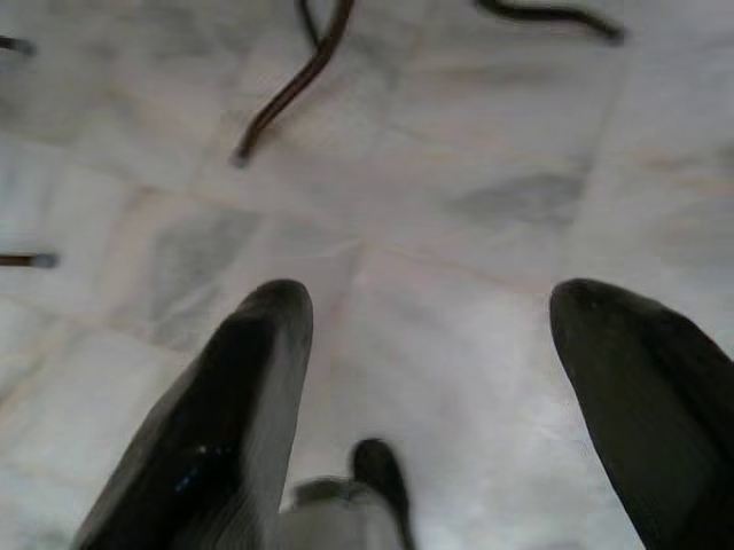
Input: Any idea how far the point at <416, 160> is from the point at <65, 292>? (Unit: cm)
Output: That's roughly 66.0 cm.
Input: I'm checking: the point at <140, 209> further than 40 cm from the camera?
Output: yes
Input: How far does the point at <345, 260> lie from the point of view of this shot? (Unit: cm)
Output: It's about 72.8 cm away.
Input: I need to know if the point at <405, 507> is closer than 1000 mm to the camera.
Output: yes
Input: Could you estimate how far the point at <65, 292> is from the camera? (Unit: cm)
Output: Approximately 81.6 cm.
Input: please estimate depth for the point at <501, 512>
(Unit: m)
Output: It's roughly 0.591 m from the lens.
